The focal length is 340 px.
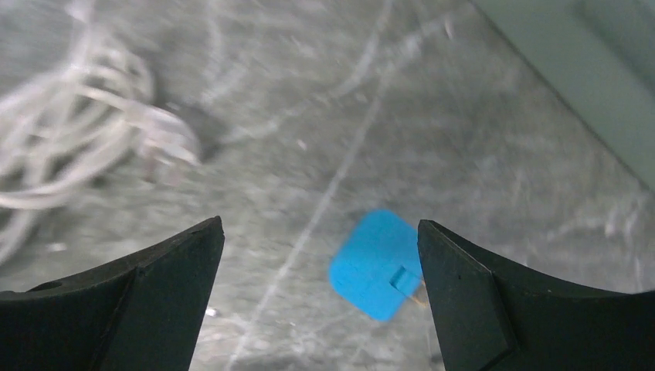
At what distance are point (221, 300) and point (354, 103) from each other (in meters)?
0.166

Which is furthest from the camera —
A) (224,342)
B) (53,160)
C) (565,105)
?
(565,105)

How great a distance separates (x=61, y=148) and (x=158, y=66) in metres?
0.081

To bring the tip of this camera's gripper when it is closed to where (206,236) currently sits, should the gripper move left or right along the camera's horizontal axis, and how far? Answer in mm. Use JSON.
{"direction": "left", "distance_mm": 45}

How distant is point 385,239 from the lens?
0.741ft

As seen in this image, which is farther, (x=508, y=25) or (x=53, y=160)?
(x=508, y=25)

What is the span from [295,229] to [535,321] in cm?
18.3

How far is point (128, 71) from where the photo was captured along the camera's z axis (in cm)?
21.4

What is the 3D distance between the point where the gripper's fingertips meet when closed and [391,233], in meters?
0.090

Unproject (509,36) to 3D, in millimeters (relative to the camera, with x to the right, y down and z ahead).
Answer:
(128, -107, 242)

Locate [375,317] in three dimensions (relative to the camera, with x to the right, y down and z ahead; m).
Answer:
(0.028, 0.089, 0.224)

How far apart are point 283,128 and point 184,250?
0.141 meters

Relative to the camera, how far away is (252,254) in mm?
233

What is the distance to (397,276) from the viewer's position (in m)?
0.225

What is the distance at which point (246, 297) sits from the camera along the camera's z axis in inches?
9.10

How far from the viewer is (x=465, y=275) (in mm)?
97

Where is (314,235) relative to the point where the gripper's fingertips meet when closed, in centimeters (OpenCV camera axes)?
(-0.8, 1.8, 8.7)

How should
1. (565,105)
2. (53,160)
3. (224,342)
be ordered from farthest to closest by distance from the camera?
(565,105), (224,342), (53,160)

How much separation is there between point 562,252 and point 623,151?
0.085 m

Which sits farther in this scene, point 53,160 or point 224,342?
point 224,342

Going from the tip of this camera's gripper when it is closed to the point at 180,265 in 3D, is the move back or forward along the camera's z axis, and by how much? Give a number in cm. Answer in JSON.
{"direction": "back", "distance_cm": 4.1}

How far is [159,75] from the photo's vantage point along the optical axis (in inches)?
9.15

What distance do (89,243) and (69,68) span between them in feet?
0.374

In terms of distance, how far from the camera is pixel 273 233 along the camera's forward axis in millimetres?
234

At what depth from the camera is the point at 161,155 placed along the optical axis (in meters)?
0.201

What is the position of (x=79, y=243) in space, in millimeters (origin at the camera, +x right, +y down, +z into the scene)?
(-171, 40, 224)
